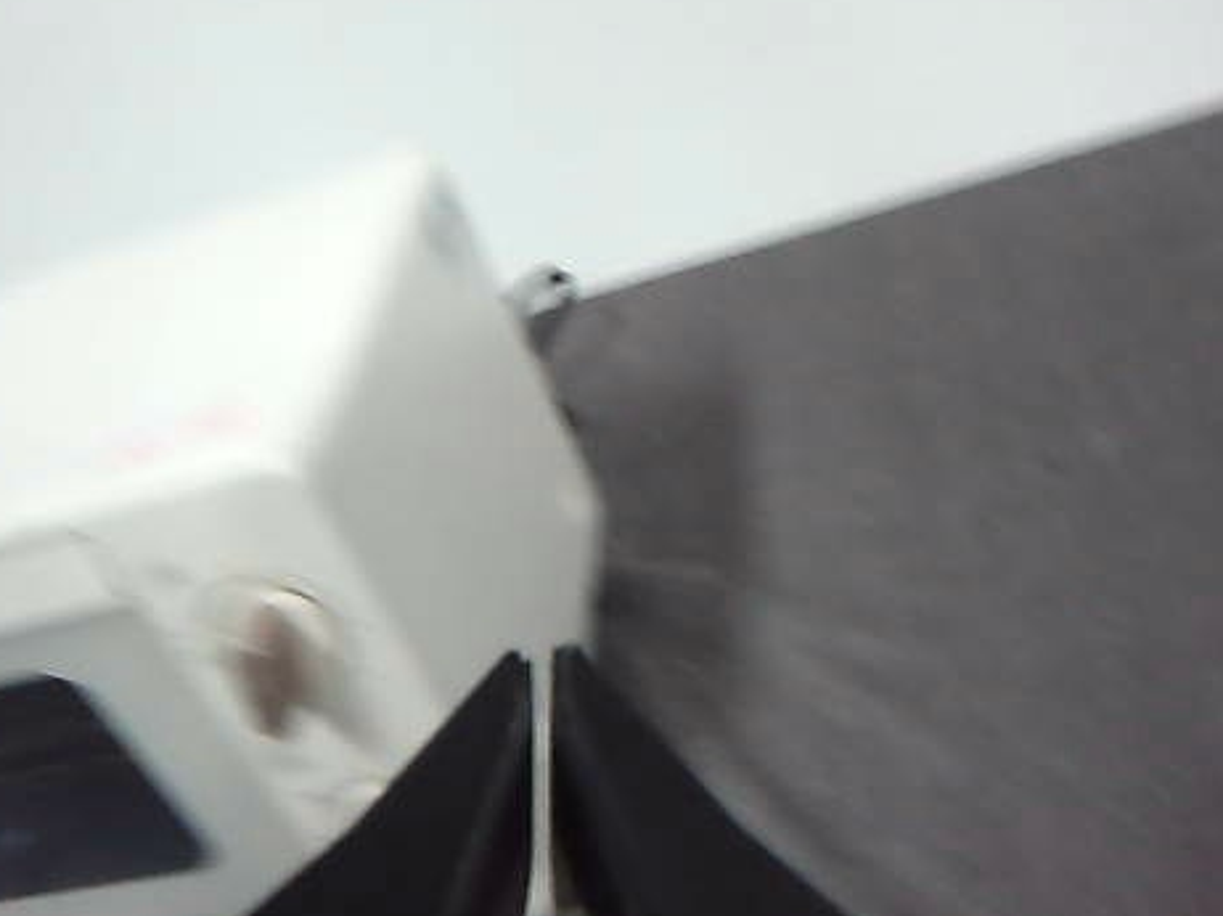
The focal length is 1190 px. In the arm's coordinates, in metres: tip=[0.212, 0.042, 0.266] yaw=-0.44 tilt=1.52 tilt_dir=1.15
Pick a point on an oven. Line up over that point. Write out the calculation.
Oven: at (115, 618)
Going straight down, the gripper lands: below the picture
Gap right in the picture ≈ -0.144 m
Gap up in the picture ≈ 0.164 m
Picture right, in the arm's axes = (cos(yaw), sin(yaw)) = (cos(-0.44), sin(-0.44)) = (0.905, -0.426)
Picture up, in the arm's axes = (-sin(yaw), cos(yaw)) = (0.426, 0.905)
Move = gap right × picture right + gap up × picture up = -0.144 × (0.905, -0.426) + 0.164 × (0.426, 0.905) = (-0.060, 0.210) m
Goal = tip + move = (0.212, 0.042) + (-0.060, 0.210) = (0.152, 0.252) m
Length of the move = √((-0.060)² + 0.210²) = 0.218 m
Lined up already (within 0.02 m)? 0.218 ≥ 0.02, so no
